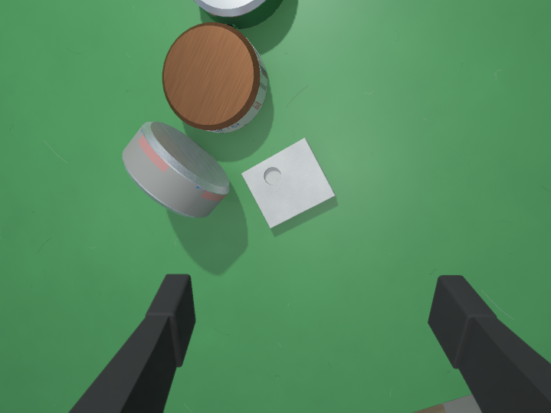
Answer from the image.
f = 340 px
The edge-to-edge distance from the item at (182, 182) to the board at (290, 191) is 1.2 cm.
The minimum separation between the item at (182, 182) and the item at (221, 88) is 1.1 cm.
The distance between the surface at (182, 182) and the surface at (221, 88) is 8.7 cm.
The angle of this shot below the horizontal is 76°.
